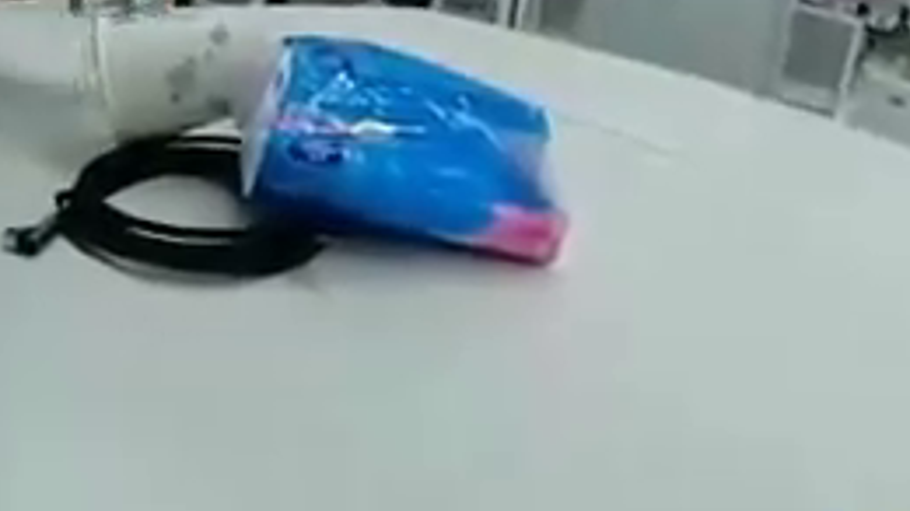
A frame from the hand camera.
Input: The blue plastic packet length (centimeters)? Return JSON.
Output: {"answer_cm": 12.6}
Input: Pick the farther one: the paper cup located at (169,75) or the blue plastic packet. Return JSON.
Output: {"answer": "paper cup"}
